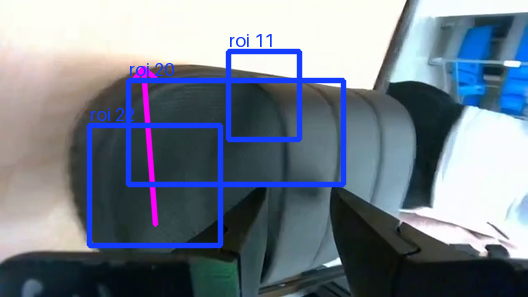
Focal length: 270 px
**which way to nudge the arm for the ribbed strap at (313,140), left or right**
Right

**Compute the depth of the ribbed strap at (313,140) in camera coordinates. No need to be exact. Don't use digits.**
Eleven centimetres

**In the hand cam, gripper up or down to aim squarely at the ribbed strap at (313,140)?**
Up

